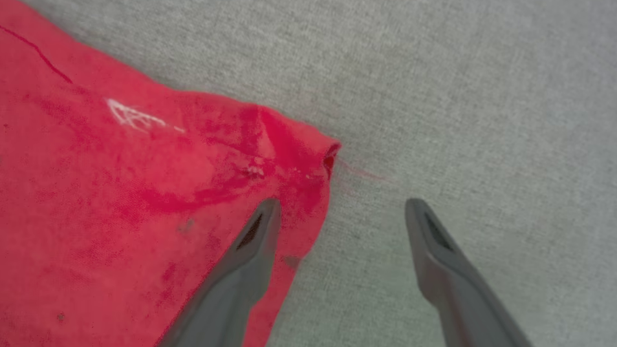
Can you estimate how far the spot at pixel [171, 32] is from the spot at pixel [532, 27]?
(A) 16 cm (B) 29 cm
A
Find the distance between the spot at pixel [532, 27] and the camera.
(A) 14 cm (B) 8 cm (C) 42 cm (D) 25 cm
A
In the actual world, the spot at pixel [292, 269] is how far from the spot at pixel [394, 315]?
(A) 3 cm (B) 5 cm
B
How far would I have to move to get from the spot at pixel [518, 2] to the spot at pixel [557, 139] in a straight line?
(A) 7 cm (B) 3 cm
A
